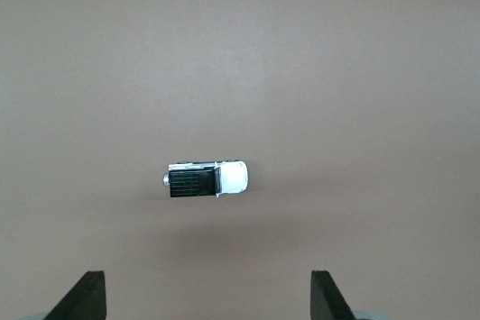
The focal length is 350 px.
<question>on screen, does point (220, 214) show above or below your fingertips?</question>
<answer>above</answer>
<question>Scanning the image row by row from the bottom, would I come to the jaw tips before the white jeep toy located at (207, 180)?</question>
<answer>yes</answer>
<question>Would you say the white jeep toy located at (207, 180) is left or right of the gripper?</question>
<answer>left</answer>
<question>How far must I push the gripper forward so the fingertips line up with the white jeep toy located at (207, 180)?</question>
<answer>37.0 centimetres</answer>
